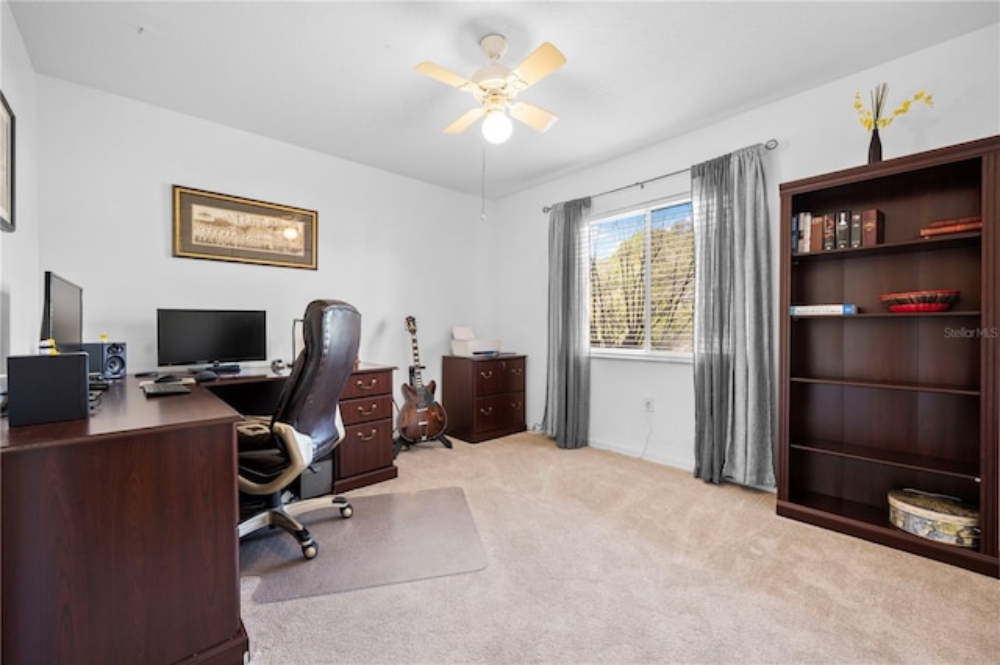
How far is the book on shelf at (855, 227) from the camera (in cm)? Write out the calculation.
Endpoints: (855, 210), (855, 248)
Physical size ≈ 20.2 cm
Size in pixels = 248 - 210 = 38 px
Focal length ≈ 430 px
Distance from the camera = focal length * physical size / size in pixels = 430 * 20.2 / 38 = 228.6 cm
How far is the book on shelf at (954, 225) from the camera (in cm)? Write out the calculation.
Endpoints: (919, 231), (981, 221)
Physical size ≈ 29.7 cm
Size in pixels = sqrt((981 - 919)^2 + (231 - 221)^2) = 63 px
Distance from the camera = focal length * physical size / size in pixels = 430 * 29.7 / 63 = 202.7 cm
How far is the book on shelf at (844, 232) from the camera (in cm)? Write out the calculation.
Endpoints: (843, 211), (843, 248)
Physical size ≈ 20.5 cm
Size in pixels = 248 - 211 = 37 px
Distance from the camera = focal length * physical size / size in pixels = 430 * 20.5 / 37 = 238.2 cm
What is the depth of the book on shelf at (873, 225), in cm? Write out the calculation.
Endpoints: (872, 208), (872, 246)
Physical size ≈ 20.3 cm
Size in pixels = 246 - 208 = 38 px
Distance from the camera = focal length * physical size / size in pixels = 430 * 20.3 / 38 = 229.7 cm
